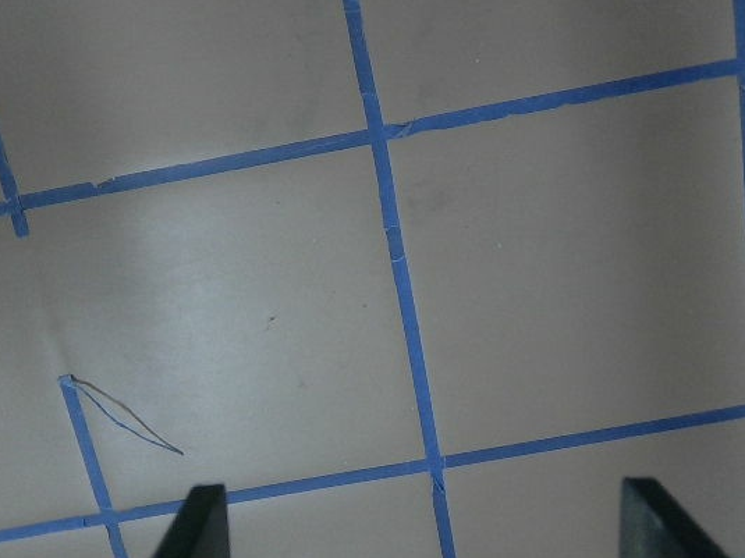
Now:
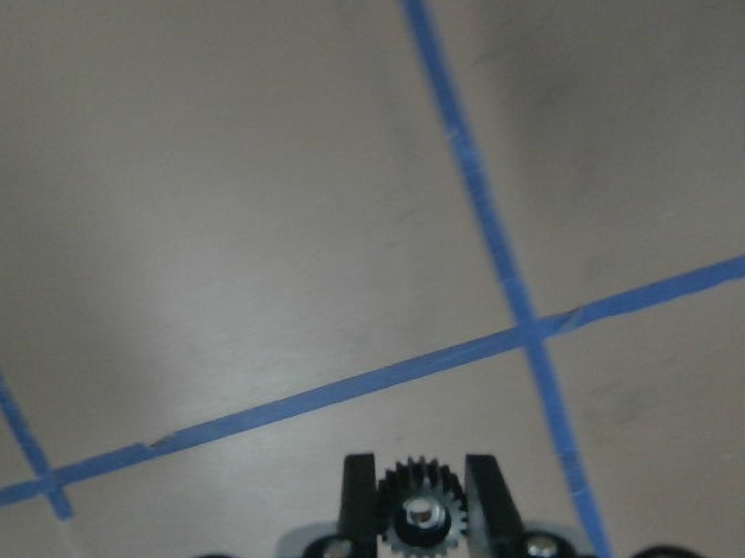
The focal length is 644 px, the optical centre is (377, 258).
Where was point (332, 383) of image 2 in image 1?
[235, 154]
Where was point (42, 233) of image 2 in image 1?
[42, 10]
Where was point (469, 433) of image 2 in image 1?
[328, 205]
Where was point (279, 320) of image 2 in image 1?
[203, 101]
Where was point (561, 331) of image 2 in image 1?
[399, 137]
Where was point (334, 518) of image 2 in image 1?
[224, 260]
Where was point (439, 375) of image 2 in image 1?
[312, 157]
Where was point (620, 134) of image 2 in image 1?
[449, 1]
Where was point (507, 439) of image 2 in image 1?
[354, 212]
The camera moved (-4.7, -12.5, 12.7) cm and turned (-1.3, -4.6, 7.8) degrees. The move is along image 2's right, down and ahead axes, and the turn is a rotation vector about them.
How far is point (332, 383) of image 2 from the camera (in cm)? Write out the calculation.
Same point in image 1: (235, 154)
Lens distortion: small
Without the rotation = (235, 154) rotated by (1.3, 4.6, -7.8) degrees = (274, 157)
Disparity in y = 157 - 383 = -226 px
Pixels from centre = 157 - 258 = -101 px
Depth = (focal length * move down - pixels from centre * move ahead) / disparity = (644 * (-12.5) - (-101) * 12.7) / (-226) = (-8050 - (-1282.7)) / (-226) = -6767.3 / (-226) = 29.9 cm
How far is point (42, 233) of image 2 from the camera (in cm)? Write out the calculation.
Same point in image 1: (42, 10)
Lens distortion: small
Without the rotation = (42, 10) rotated by (1.3, 4.6, -7.8) degrees = (73, 46)
Disparity in y = 46 - 233 = -187 px
Pixels from centre = 46 - 258 = -212 px
Depth = (focal length * move down - pixels from centre * move ahead) / disparity = (644 * (-12.5) - (-212) * 12.7) / (-187) = (-8050 - (-2692.4)) / (-187) = -5357.6 / (-187) = 28.7 cm
